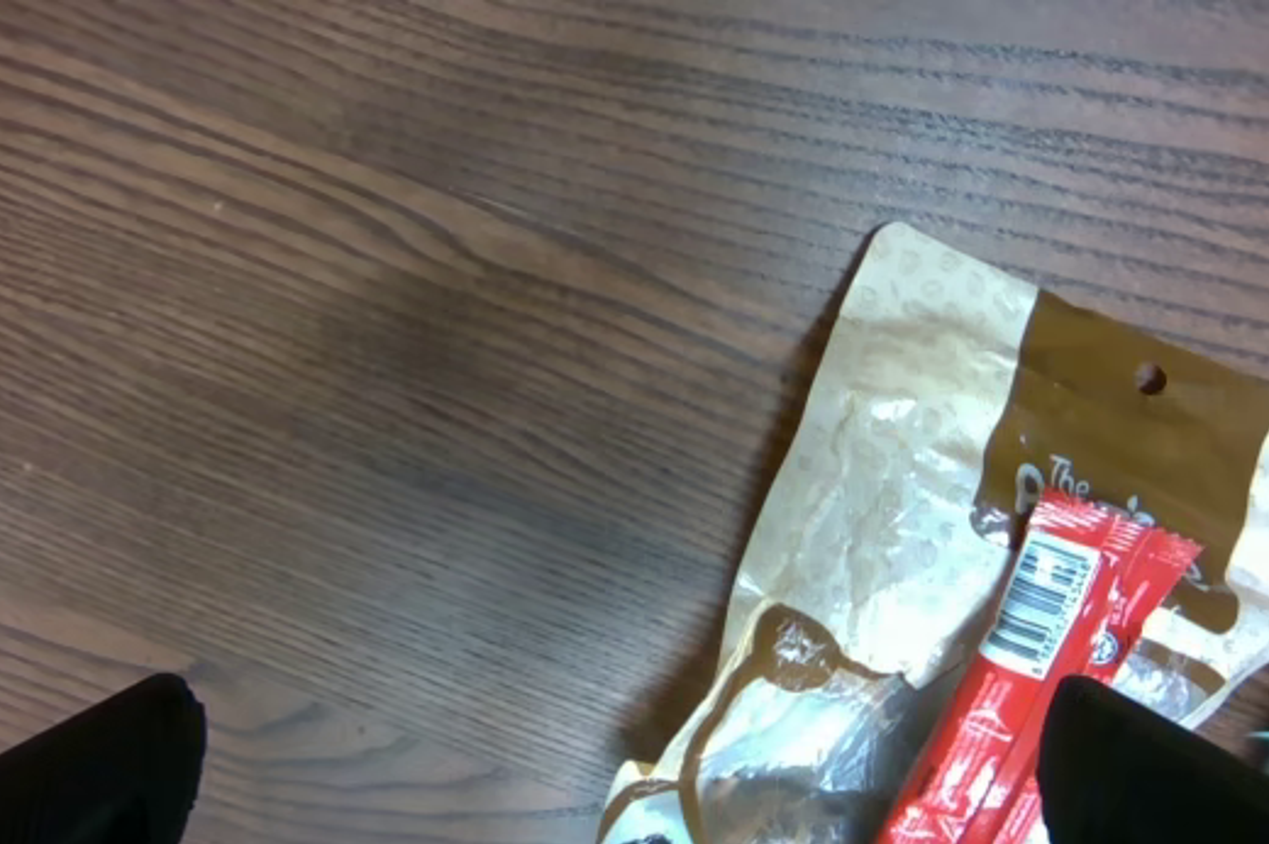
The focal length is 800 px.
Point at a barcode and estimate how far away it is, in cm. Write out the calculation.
Location: (1053, 574)
Edges: (1012, 670), (1066, 542)
Span in pixels = sqrt((1066 - 1012)^2 + (670 - 542)^2) = 139 px
True span: about 3.2 cm
Distance = focal length * true span / span in pixels = 800 * 3.2 / 139 = 18.4 cm
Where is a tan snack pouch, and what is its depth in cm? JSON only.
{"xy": [992, 393], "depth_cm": 19.4}
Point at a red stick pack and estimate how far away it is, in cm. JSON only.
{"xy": [1101, 564], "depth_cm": 17.5}
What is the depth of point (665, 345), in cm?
20.9
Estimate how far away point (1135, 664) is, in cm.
19.0
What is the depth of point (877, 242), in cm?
19.6
